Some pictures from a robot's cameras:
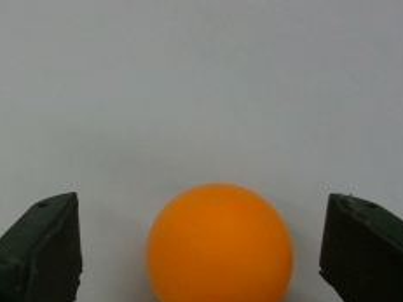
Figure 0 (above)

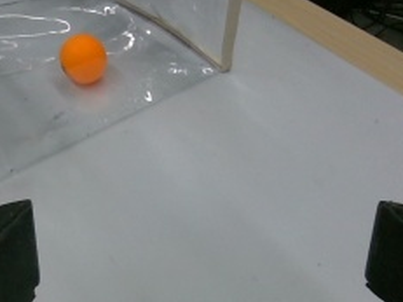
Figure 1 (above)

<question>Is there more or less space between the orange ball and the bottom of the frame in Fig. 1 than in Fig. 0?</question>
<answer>more</answer>
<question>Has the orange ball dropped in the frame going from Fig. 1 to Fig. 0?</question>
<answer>yes</answer>
